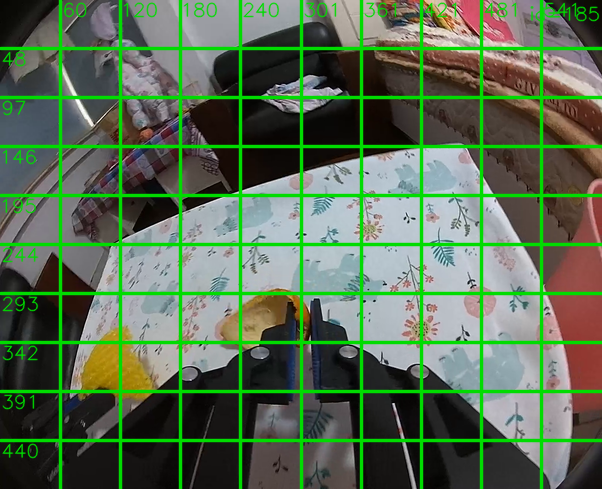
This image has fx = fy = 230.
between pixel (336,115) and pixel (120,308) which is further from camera pixel (336,115)
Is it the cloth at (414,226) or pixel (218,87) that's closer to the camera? the cloth at (414,226)
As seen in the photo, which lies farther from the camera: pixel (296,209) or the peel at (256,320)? pixel (296,209)
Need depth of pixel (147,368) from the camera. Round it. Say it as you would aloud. fifteen centimetres
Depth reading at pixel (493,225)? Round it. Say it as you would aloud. thirteen centimetres
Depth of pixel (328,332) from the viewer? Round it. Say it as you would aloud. nine centimetres
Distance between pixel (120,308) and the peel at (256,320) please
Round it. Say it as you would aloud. twenty-one centimetres
